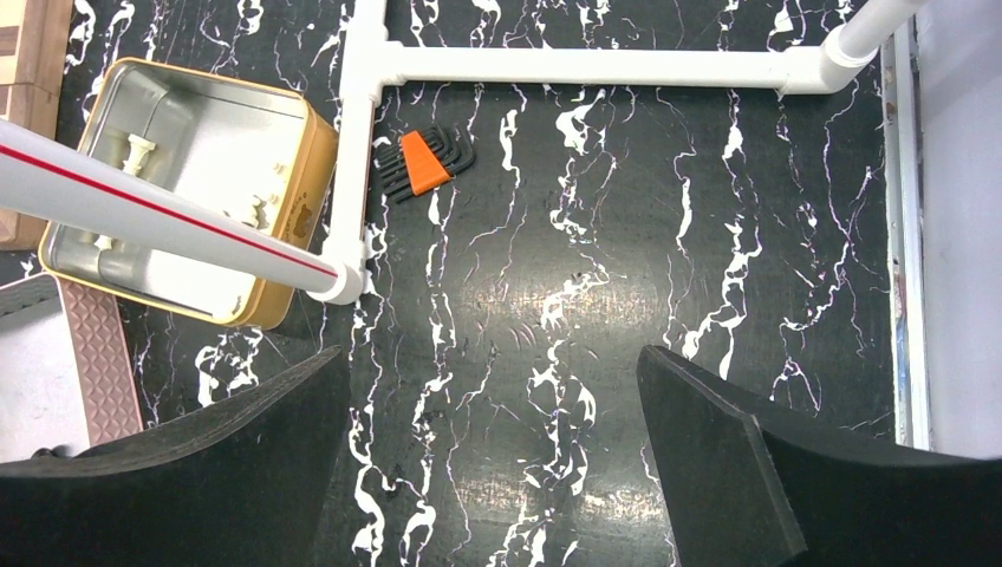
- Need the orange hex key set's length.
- ~8.1 centimetres.
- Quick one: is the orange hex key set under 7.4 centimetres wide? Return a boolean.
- True
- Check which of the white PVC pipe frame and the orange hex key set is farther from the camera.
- The orange hex key set.
